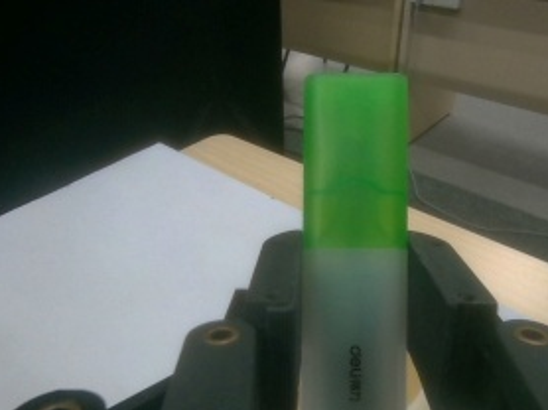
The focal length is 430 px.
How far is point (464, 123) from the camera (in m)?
2.12
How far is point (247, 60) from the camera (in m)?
1.33
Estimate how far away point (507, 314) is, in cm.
32.8
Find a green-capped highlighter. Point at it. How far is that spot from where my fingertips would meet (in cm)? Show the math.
Where the fingertips would meet: pixel (348, 261), depth ≈ 11.2 cm
Green-capped highlighter: pixel (357, 103), depth ≈ 7.9 cm
Forward = object depth − fingertip depth = 7.9 − 11.2 = -3.3 cm
Right of the fingertips ≈ -0.1 cm
Down from the fingertips ≈ -3.1 cm
Total distance = √(forward² + right² + down²) = √((-3.3)² + (-0.1)² + (-3.1)²) = 4.5 cm
